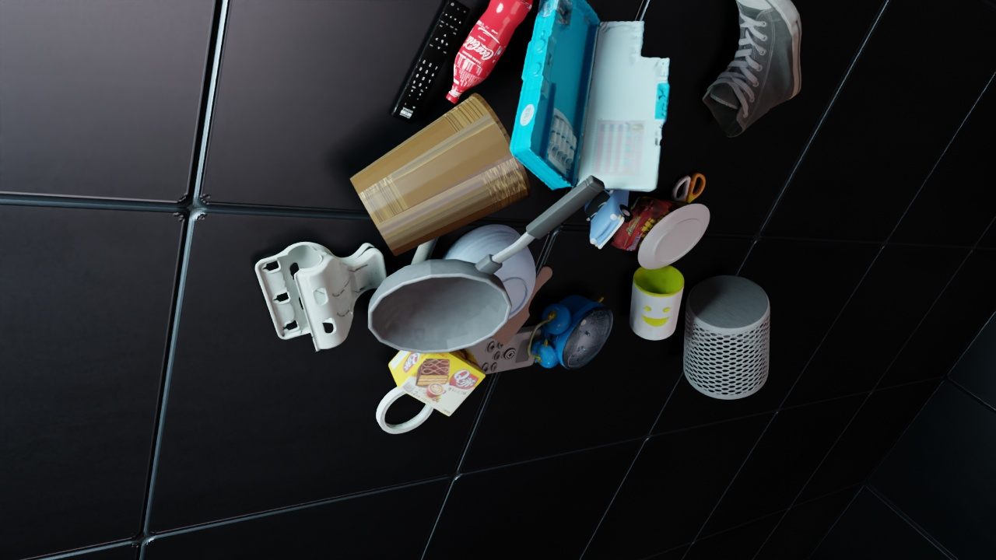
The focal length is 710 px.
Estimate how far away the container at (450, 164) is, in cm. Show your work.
Opposite edges: (371, 220), (509, 139)
Physical size parallel to the image plane ~ 18.1 cm
Apparent size = sqrt((509 - 371)**2 + (220 - 139)**2) = 160 px
Distance from the camera = focal length * physical size / apparent size = 710 * 18.1 / 160 = 80.3 cm
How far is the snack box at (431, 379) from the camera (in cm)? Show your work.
Opposite edges: (398, 351), (466, 398)
Physical size parallel to the image plane ~ 11.7 cm
Apparent size = sqrt((466 - 398)**2 + (398 - 351)**2) = 83 px
Distance from the camera = focal length * physical size / apparent size = 710 * 11.7 / 83 = 100.1 cm
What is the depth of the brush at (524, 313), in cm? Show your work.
Opposite edges: (552, 269), (498, 343)
Physical size parallel to the image plane ~ 13.7 cm
Apparent size = sqrt((552 - 498)**2 + (343 - 269)**2) = 92 px
Distance from the camera = focal length * physical size / apparent size = 710 * 13.7 / 92 = 105.7 cm
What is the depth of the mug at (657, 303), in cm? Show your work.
Opposite edges: (658, 268), (658, 340)
Physical size parallel to the image plane ~ 12.2 cm
Apparent size = 340 - 268 = 72 px
Distance from the camera = focal length * physical size / apparent size = 710 * 12.2 / 72 = 120.3 cm
